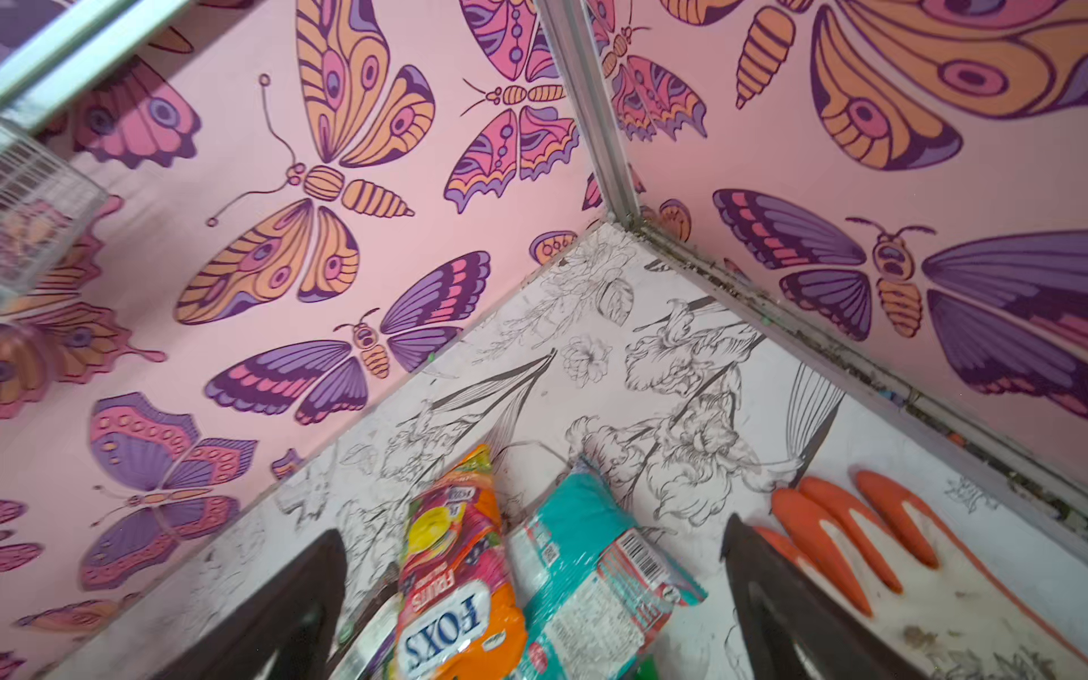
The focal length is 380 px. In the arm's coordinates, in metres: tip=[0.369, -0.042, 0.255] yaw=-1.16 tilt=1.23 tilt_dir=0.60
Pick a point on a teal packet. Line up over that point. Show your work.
Teal packet: pixel (598, 584)
Going straight down, the gripper lands at: (696, 636)
Gap right in the picture ≈ -0.053 m
Gap up in the picture ≈ 0.028 m
Picture right, in the arm's axes = (cos(yaw), sin(yaw)) = (cos(-1.16), sin(-1.16)) = (0.399, -0.917)
Picture up, in the arm's axes = (-sin(yaw), cos(yaw)) = (0.917, 0.399)
Move = gap right * picture right + gap up * picture up = -0.053 * (0.399, -0.917) + 0.028 * (0.917, 0.399) = (0.005, 0.060) m
Target = tip + move = (0.369, -0.042) + (0.005, 0.060) = (0.374, 0.018) m
Length of the move = sqrt(0.005^2 + 0.060^2) = 0.060 m
Lined up to begin with (within 0.02 m)? 0.060 >= 0.02, so no
